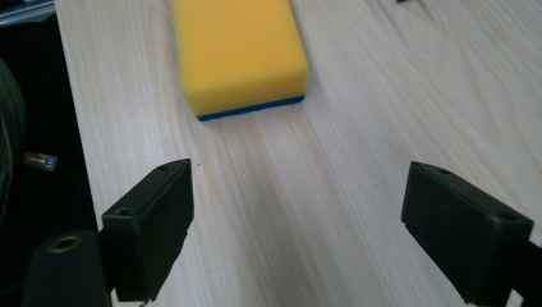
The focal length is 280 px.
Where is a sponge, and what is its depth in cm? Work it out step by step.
Location: (243, 67)
Edge pixels: (179, 61), (301, 47)
Size in pixels = √((301 − 179)² + (61 − 47)²) = 123 px
Actual size ≈ 6.7 cm
Depth = focal length × actual size / size in pixels = 280 × 6.7 / 123 = 15.3 cm
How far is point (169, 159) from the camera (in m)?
0.169
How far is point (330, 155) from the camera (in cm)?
16.7
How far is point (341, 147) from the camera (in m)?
0.169
